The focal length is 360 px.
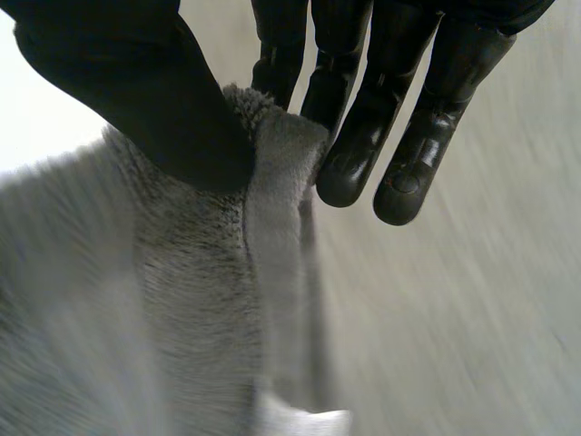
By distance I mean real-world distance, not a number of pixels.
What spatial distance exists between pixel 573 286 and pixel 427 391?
28.8 centimetres

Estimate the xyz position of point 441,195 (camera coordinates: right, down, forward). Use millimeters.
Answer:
(247, -31, 570)

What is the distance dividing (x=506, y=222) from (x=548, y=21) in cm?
29.0

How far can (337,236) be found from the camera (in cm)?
62.2

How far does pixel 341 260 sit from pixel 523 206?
0.293 m

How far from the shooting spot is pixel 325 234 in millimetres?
628

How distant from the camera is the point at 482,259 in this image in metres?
0.567

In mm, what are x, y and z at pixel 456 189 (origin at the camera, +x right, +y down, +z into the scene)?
(267, -41, 563)

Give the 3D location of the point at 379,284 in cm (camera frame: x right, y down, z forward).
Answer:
(15.9, 12.0, 61.5)

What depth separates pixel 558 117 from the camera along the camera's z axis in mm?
513

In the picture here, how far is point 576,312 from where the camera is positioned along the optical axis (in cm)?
54.3

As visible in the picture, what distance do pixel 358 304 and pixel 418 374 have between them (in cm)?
16.0

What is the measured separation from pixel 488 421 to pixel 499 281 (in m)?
0.247

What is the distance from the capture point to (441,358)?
23.86 inches

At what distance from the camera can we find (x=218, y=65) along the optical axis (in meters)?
0.634

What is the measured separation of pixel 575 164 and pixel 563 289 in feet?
0.620

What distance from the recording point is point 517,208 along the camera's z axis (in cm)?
54.4

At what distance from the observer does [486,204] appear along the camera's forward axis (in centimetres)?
55.5
